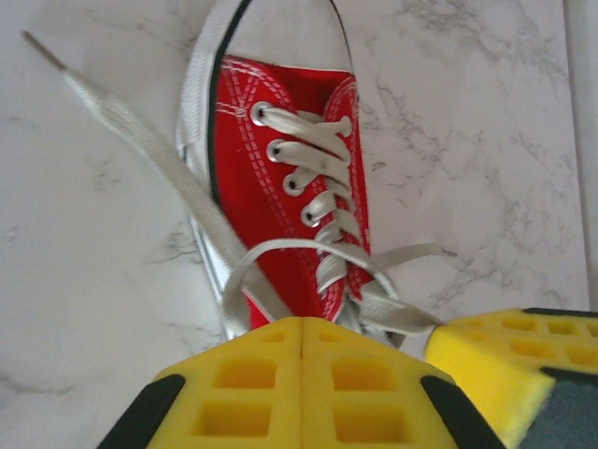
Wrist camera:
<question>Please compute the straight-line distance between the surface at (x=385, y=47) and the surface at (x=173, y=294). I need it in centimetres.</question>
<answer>Roughly 22.3 centimetres</answer>
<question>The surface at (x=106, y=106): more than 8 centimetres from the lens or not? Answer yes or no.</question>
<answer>Yes</answer>
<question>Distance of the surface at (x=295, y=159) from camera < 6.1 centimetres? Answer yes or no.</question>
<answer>No</answer>
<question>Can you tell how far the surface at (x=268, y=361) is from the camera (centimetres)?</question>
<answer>Roughly 7.1 centimetres</answer>
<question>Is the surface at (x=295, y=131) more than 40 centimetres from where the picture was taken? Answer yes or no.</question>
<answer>No</answer>
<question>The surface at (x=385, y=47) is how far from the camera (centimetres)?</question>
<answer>Roughly 26.3 centimetres</answer>
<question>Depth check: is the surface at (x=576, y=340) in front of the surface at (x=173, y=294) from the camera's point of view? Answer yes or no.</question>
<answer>Yes</answer>
